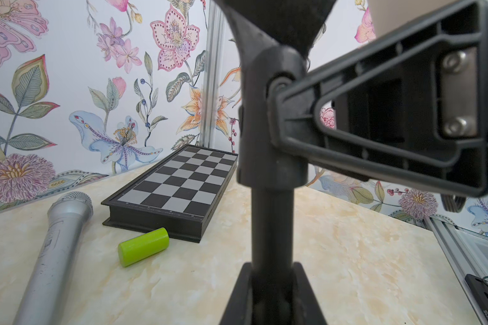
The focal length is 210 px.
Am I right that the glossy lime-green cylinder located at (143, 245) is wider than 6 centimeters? No
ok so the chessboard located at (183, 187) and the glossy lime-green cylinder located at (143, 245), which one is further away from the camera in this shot chessboard
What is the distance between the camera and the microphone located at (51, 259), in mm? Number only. 239
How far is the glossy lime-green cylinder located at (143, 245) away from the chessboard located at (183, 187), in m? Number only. 0.138
